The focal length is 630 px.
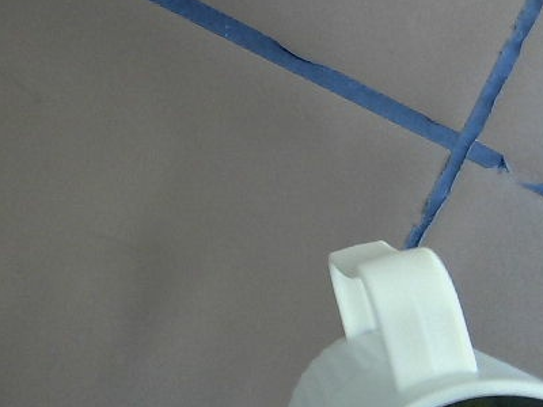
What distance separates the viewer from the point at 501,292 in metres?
0.348

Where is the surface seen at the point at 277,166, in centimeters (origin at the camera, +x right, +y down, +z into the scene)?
(0.3, -1.8, 30.9)

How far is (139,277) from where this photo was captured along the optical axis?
30.8 cm

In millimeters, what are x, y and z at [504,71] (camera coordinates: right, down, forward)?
(118, -67, 322)

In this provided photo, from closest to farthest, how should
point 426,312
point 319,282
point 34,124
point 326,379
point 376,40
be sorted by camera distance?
point 426,312 → point 326,379 → point 34,124 → point 376,40 → point 319,282

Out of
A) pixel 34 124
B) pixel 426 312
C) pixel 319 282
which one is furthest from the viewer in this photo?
pixel 319 282

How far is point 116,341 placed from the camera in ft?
1.025

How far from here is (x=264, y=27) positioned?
0.965 ft

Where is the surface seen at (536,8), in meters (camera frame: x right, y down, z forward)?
(0.134, -0.098, 0.318)

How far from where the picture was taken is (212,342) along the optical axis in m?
0.322

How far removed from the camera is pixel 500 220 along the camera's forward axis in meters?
0.339

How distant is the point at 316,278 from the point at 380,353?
0.540 feet

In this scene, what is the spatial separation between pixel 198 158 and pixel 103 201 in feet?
0.162

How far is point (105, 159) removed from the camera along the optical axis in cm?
29.3

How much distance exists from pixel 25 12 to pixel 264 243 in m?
0.154

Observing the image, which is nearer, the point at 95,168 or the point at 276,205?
the point at 95,168

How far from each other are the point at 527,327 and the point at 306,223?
143mm

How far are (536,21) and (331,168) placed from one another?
0.128 meters

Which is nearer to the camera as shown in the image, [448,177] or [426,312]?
[426,312]

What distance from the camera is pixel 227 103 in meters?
0.298

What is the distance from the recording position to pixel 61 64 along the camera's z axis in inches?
11.05

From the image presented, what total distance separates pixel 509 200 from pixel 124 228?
200mm

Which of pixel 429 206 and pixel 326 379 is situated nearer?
pixel 326 379
